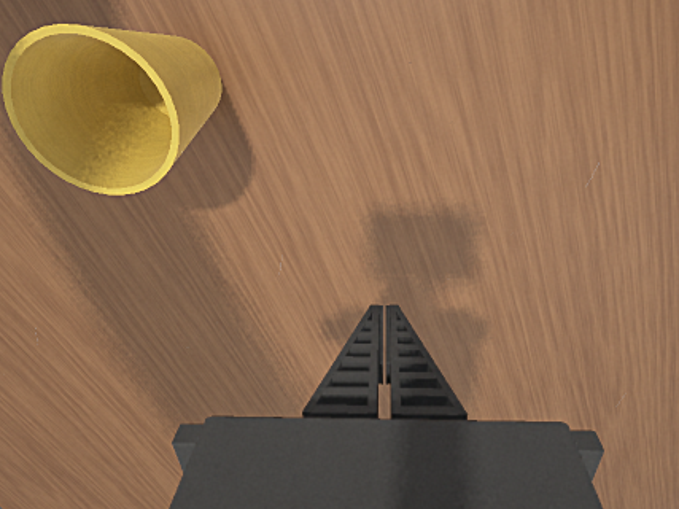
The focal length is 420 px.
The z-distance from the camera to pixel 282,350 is 34.0cm.
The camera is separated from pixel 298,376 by 35.4cm.
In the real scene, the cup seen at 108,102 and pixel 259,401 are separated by 26.1cm, point to point.
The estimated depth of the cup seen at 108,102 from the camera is 21.2cm.
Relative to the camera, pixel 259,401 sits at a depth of 37.4cm.
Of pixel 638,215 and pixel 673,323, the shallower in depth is pixel 638,215.
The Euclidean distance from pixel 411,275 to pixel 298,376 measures 13.2cm.
